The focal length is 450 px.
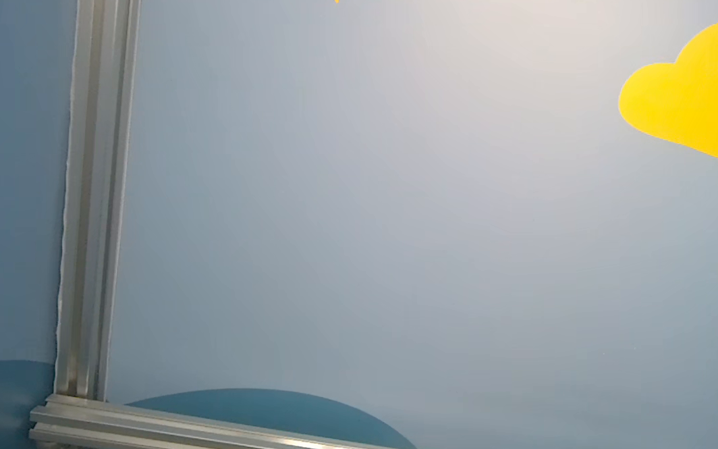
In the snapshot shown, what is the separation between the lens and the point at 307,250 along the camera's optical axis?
49.1 cm

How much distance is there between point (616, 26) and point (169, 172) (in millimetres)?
452

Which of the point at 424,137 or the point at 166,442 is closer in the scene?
the point at 424,137

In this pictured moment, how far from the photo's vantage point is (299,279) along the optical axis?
1.639 ft

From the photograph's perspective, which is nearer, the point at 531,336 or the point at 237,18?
the point at 237,18

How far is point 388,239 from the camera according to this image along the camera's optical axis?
481 millimetres

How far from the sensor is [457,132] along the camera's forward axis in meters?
0.45

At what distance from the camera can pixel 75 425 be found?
0.50m

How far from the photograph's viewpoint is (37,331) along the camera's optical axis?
50.2 centimetres

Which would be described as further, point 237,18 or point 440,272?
point 440,272

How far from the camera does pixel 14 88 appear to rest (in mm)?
419

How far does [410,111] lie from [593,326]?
313 mm

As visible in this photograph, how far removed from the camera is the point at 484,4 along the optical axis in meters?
0.41

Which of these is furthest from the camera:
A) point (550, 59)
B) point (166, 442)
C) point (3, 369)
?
point (166, 442)

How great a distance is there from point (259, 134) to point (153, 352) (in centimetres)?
24.4

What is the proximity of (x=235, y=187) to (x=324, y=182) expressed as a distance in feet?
0.28

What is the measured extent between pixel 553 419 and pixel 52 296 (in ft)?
1.79

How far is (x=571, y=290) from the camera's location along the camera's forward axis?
0.48 metres

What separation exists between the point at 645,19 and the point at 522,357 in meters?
0.36

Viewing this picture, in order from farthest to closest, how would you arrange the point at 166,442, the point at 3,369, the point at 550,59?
the point at 166,442 > the point at 3,369 > the point at 550,59

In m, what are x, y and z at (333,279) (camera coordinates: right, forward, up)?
(-0.022, 0.497, -0.056)

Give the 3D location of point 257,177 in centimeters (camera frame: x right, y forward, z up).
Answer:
(-9.2, 47.4, 4.2)

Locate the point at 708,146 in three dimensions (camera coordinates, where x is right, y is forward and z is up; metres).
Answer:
(0.378, 0.423, 0.080)
